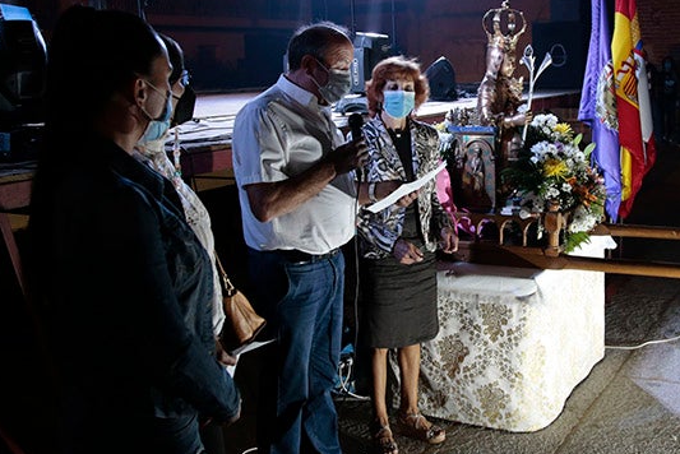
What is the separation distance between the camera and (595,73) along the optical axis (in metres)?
6.22

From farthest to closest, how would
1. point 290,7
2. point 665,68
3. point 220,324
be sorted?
point 290,7, point 665,68, point 220,324

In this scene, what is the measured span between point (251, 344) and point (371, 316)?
1348 millimetres

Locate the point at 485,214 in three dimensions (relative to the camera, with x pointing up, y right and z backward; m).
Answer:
(0.07, 0.89, -4.69)

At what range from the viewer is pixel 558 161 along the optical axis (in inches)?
180

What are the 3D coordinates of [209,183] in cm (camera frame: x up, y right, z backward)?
(67, -191, -1197)

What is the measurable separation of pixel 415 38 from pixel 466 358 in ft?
73.0

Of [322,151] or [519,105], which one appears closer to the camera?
[322,151]

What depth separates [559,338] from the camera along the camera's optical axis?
13.9 feet

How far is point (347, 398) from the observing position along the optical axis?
4789mm

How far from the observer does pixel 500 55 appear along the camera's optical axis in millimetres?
4929

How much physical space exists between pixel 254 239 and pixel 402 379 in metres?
1.35

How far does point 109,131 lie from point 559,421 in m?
3.19

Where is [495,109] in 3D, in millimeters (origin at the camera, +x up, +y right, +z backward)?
(764, 1008, -4937)

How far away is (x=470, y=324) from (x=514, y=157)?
1.25 meters

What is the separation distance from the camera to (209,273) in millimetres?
2039

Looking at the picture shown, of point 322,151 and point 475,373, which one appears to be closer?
point 322,151

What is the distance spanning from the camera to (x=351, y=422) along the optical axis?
14.7 ft

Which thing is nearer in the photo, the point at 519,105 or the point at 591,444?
the point at 591,444

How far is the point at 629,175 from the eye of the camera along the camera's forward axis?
6372 millimetres

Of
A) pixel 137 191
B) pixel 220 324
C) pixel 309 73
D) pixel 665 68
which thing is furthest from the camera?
pixel 665 68

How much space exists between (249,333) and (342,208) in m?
0.78

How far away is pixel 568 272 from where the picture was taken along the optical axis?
442 cm
